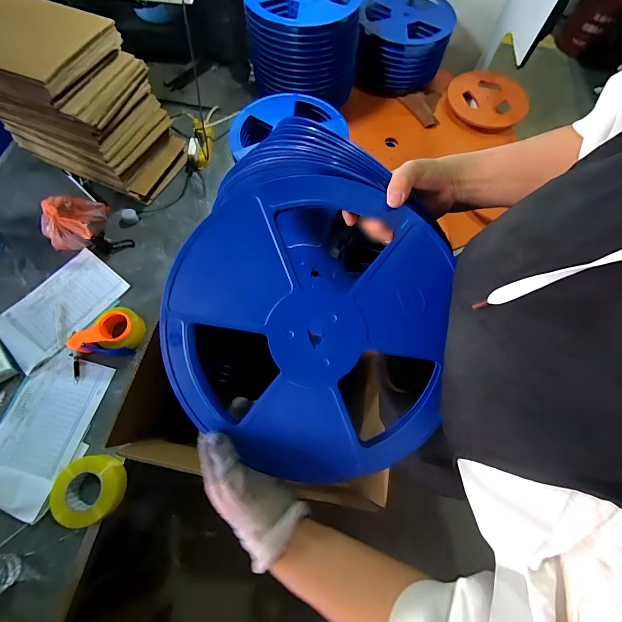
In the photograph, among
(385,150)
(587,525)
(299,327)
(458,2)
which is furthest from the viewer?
(458,2)

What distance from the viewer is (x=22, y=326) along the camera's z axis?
85.1 centimetres

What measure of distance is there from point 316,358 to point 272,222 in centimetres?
14.6

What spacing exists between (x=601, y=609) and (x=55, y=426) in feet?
3.255

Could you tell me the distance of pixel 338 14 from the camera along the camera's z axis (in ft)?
2.650

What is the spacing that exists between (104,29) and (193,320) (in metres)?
0.846

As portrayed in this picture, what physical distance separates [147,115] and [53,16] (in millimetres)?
249

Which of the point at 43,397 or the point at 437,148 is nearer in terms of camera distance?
the point at 43,397

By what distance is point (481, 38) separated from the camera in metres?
1.349

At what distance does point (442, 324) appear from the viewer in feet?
1.047

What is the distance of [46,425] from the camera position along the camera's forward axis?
2.502 ft

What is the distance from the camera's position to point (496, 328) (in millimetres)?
232

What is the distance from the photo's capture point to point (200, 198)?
3.341ft

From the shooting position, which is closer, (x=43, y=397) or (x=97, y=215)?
(x=43, y=397)

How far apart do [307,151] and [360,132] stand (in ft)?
2.800

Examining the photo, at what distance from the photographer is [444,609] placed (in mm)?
259

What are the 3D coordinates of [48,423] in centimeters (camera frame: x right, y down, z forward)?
(-64.4, 27.6, 76.4)

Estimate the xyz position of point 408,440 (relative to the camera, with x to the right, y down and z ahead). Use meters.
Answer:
(0.107, 0.141, 0.340)

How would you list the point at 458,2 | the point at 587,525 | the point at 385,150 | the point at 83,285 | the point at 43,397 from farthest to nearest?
the point at 458,2, the point at 385,150, the point at 83,285, the point at 43,397, the point at 587,525

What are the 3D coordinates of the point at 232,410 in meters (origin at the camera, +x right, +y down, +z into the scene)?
(-0.093, 0.117, 0.366)

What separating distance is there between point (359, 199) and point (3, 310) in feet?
3.587

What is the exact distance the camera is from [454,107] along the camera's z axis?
104.9cm
